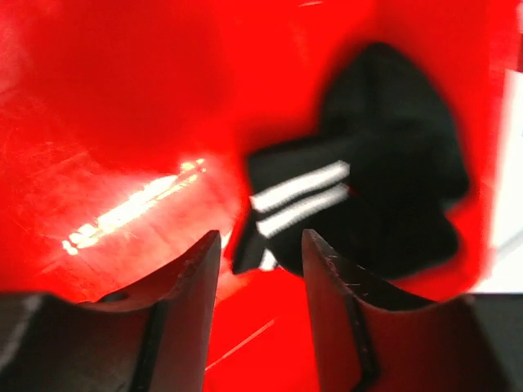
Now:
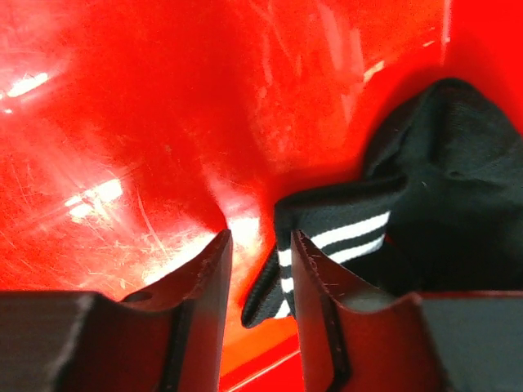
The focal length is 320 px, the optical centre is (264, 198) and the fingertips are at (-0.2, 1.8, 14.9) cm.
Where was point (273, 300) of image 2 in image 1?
[255, 247]
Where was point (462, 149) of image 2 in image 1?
[393, 102]
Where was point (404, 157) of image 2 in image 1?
[349, 111]
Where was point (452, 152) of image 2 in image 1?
[385, 105]
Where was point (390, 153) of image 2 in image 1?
[338, 107]
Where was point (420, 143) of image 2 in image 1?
[359, 98]
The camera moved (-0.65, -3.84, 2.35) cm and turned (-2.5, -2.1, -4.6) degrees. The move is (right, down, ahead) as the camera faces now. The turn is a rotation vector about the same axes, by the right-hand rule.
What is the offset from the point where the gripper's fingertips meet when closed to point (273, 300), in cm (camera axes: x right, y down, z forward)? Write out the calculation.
Same point in image 1: (255, 247)
Lens distortion: small
Corrected for the turn = (255, 247) rotated by (2.5, 2.1, 4.6) degrees = (263, 232)
Disparity in y = 232 − 300 = -68 px
Pixels from centre = 232 − 198 = 34 px
Depth = (focal length × move down − pixels from centre × move ahead) ÷ disparity = (320 × (-3.84) − 34 × 2.35) ÷ (-68) = (-1228.8 − 79.9) ÷ (-68) = -1308.7 ÷ (-68) = 19.2 cm
Right of the camera = (x − centre x) × depth ÷ focal length = (273 − 264) × 19.2 ÷ 320 = 0.5 cm
Down from the camera = (y − centre y) × depth ÷ focal length = (300 − 198) × 19.2 ÷ 320 = 6.1 cm
Offset = (right, down, depth) − fingertips = (0.5, 6.1, 19.2) − (-0.2, 1.8, 14.9) = (0.7, 4.3, 4.3) cm
Is that point where the fingertips would close? no
